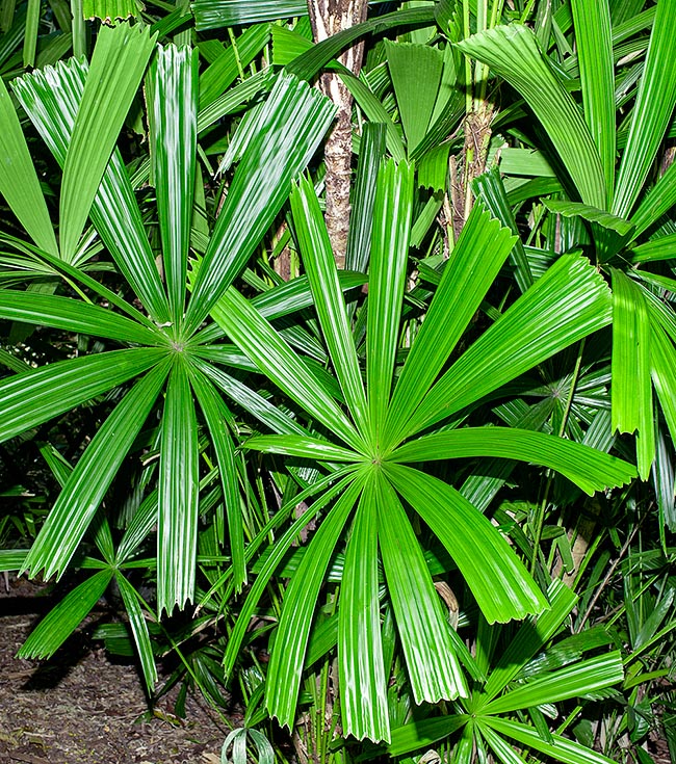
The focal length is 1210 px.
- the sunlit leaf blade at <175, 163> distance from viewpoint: 1.6 m.
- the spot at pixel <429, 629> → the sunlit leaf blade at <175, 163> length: 0.7 m.
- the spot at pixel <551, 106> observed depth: 1.4 m.
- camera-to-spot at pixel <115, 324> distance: 1.5 m.
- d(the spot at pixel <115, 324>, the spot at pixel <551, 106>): 0.6 m.
